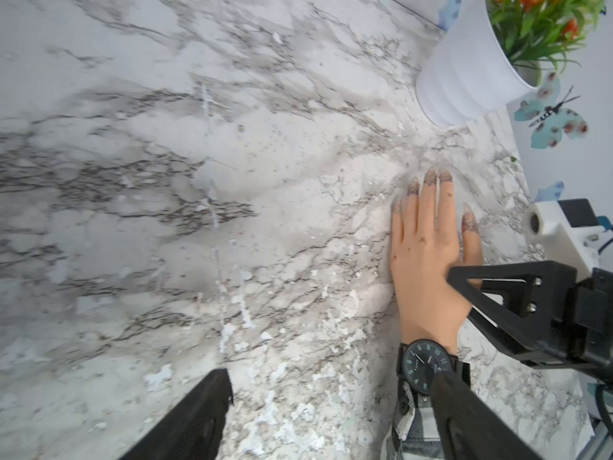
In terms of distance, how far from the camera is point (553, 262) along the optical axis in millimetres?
171

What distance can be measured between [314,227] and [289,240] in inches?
1.17

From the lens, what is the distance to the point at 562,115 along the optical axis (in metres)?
0.48

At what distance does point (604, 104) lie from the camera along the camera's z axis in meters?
0.43

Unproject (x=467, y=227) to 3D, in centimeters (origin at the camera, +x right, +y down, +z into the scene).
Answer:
(18.1, -0.2, 27.4)

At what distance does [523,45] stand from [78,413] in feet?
1.69

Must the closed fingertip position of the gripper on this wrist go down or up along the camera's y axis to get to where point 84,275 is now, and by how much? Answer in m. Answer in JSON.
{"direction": "up", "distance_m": 0.026}

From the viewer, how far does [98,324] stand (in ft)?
0.56

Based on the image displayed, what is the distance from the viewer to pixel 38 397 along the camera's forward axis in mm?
153

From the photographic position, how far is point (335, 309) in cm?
24.3

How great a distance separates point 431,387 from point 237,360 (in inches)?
5.93

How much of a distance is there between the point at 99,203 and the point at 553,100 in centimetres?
75.0

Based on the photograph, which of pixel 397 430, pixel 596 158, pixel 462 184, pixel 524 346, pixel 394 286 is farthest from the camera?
pixel 596 158

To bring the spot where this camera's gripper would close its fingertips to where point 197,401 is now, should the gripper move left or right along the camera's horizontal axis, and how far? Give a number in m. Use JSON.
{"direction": "left", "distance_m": 0.040}

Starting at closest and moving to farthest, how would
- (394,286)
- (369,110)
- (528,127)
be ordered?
(394,286)
(369,110)
(528,127)

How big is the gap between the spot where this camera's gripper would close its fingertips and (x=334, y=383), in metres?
0.15

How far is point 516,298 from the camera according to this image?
0.643 ft

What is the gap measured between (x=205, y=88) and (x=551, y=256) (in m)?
0.33

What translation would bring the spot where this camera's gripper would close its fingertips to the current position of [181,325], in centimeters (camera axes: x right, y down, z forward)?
(-9.5, 1.1, 9.5)

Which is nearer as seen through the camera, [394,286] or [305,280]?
[305,280]

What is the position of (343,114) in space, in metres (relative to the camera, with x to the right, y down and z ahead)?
(0.045, -0.127, 0.302)

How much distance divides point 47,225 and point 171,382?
0.12 m

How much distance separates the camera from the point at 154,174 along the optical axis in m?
0.20

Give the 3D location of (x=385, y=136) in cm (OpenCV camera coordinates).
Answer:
(10.3, -11.3, 32.7)

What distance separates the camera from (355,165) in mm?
293

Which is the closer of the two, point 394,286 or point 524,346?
point 524,346

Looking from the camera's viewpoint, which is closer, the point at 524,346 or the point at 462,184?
the point at 524,346
